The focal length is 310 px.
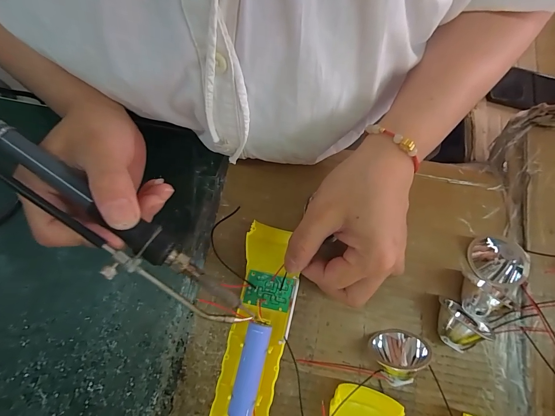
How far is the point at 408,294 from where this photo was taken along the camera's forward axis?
0.884ft

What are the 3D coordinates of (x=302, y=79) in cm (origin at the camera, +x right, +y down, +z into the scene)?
(1.5, -7.8, 19.0)

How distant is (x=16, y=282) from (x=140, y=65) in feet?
0.69

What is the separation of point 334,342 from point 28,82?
317 mm

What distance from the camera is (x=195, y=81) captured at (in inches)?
7.53

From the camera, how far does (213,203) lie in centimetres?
28.6

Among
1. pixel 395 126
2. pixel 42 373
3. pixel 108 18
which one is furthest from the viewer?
pixel 42 373

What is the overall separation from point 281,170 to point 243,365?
165mm

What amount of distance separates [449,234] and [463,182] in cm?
5.1

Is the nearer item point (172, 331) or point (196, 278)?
point (196, 278)

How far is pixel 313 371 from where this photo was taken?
24.5cm

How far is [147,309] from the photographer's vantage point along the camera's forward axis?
25.8 centimetres

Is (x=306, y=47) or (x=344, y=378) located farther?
(x=344, y=378)

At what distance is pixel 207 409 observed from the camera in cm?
23.4

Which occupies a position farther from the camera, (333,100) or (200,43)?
(333,100)

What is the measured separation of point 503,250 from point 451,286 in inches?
2.07

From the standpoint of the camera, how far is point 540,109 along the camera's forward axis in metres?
0.28

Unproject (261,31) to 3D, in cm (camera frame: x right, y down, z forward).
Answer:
(-0.8, -9.5, 16.8)

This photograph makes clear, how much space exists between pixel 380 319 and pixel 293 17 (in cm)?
22.8

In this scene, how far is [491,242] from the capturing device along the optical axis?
0.894 ft

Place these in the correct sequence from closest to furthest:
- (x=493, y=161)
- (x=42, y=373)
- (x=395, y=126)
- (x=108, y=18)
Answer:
(x=108, y=18), (x=395, y=126), (x=42, y=373), (x=493, y=161)

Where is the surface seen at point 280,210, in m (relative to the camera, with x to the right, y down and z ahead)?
(0.003, 0.003, 0.278)

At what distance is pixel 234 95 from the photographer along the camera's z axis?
193mm
